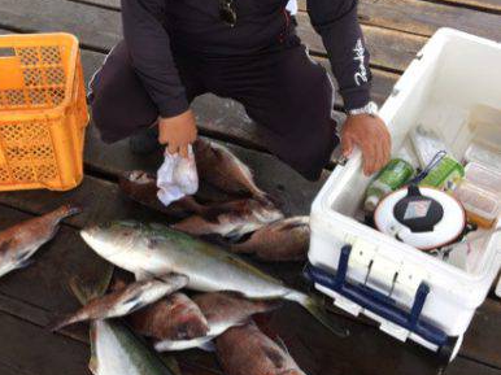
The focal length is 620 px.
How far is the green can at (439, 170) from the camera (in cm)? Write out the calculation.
Endpoints: (451, 155), (436, 188)
Real span ≈ 11.9 cm
Span in pixels = √((451 - 436)² + (188 - 155)²) = 36 px
Distance = focal length × real span / span in pixels = 620 × 11.9 / 36 = 204.9 cm
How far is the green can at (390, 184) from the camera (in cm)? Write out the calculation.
Endpoints: (362, 207), (412, 164)
Real span ≈ 21.3 cm
Span in pixels = √((412 - 362)² + (207 - 164)²) = 66 px
Distance = focal length × real span / span in pixels = 620 × 21.3 / 66 = 200.1 cm
